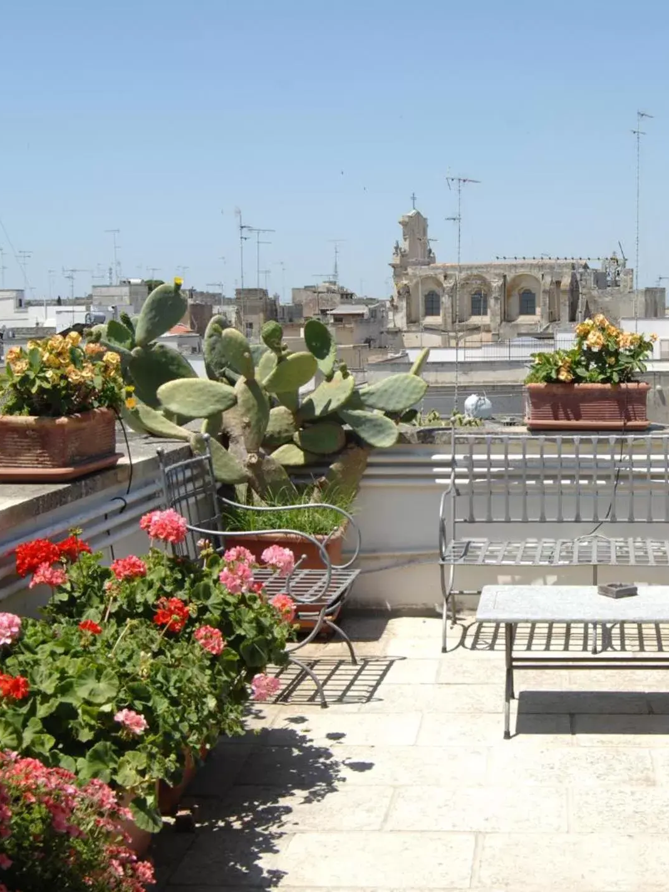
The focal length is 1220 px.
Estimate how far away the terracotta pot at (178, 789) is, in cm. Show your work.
Endpoints: (190, 754), (160, 815)
True span ≈ 21.0 cm
Span in the image = √((190 - 160)² + (815 - 754)²) = 68 px
Distance from the camera = focal length · true span / span in the image = 1220 · 21.0 / 68 = 376.8 cm
